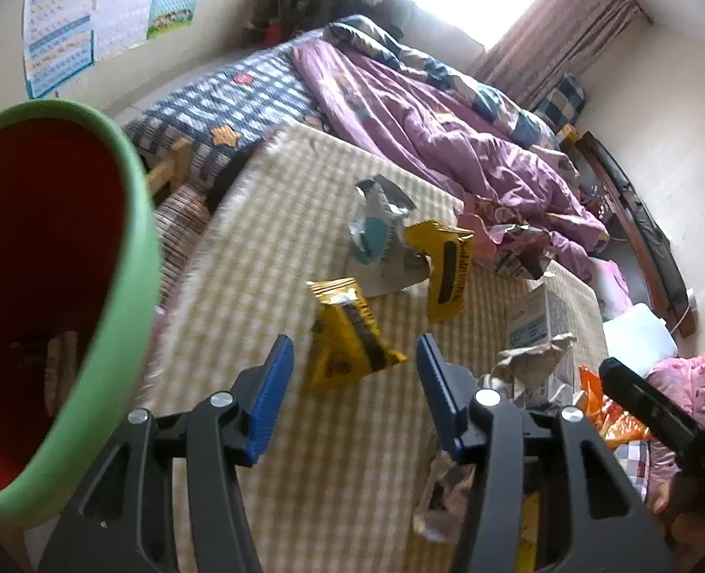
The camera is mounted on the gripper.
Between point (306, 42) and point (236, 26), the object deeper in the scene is point (236, 26).
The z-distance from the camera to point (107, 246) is 0.179m.
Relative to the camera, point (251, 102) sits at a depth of 0.768m.
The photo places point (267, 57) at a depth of 0.956m.
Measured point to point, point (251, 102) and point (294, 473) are 0.966m apart.
